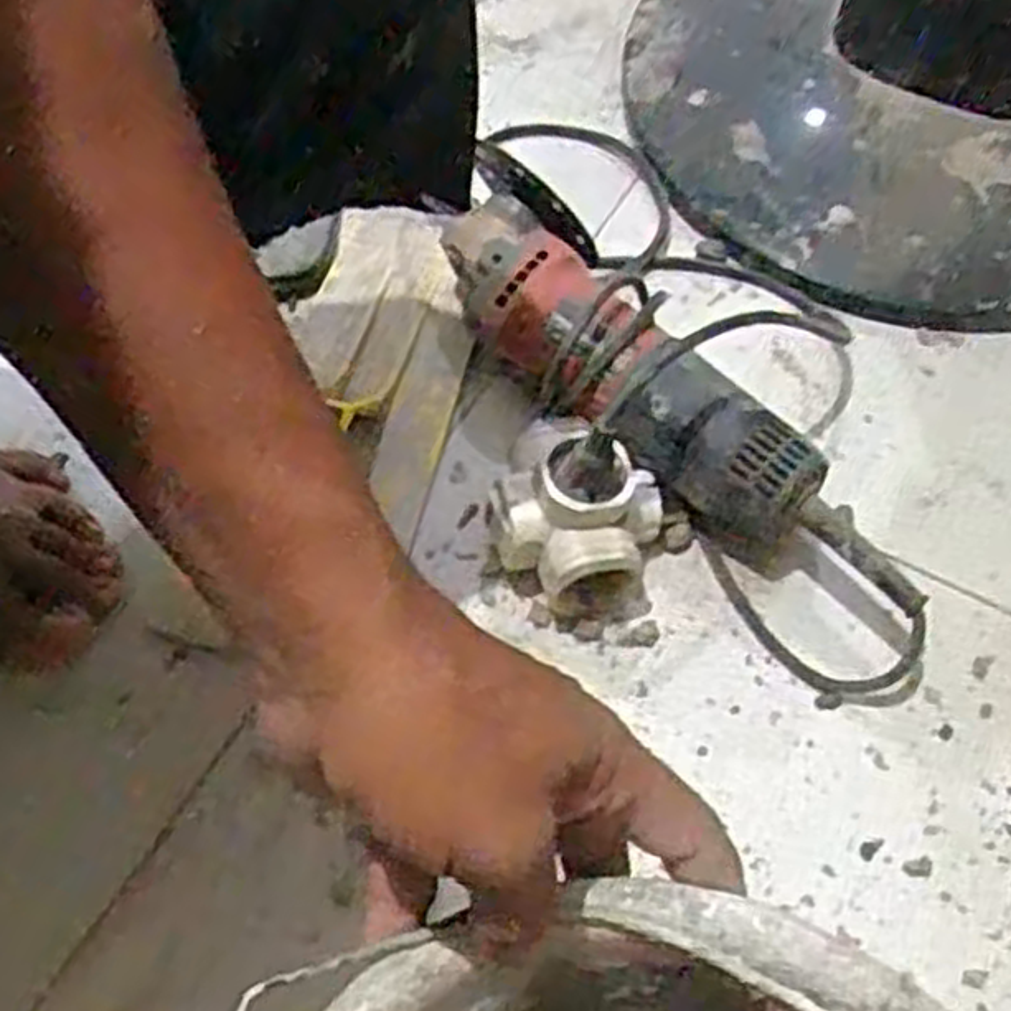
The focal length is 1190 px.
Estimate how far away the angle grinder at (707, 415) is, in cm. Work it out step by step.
Edges: (478, 168), (924, 604)
Physical size ~ 31.6 cm
Size in pixels = sqrt((924 - 478)**2 + (604 - 168)**2) = 624 px
Depth = focal length * physical size / size in pixels = 1190 * 31.6 / 624 = 60.3 cm
